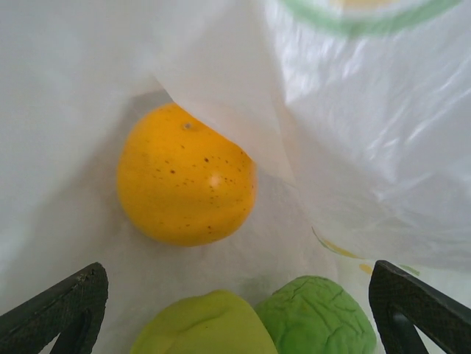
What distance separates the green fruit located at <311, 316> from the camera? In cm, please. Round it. 17 centimeters
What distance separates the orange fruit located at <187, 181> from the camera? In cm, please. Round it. 14 centimeters
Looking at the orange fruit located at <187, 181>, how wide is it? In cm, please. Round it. 8 centimeters
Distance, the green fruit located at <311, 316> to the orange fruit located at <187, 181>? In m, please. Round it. 0.11 meters
